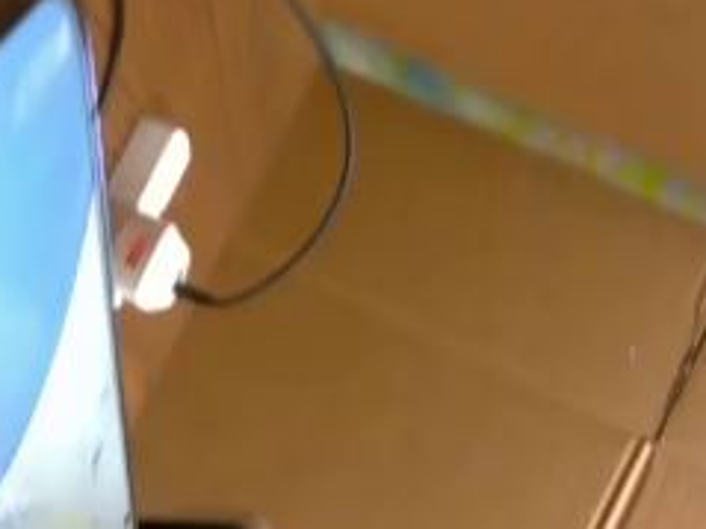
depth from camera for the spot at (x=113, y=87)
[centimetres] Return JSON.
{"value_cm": 50.4}
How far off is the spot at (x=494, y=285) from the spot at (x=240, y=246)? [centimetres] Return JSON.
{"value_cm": 26.1}
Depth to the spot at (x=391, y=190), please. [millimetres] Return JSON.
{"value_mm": 1035}
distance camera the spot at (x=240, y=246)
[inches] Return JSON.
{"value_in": 39.9}
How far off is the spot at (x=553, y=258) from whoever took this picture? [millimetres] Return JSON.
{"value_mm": 1020}
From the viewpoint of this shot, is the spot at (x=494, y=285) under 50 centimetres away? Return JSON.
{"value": false}
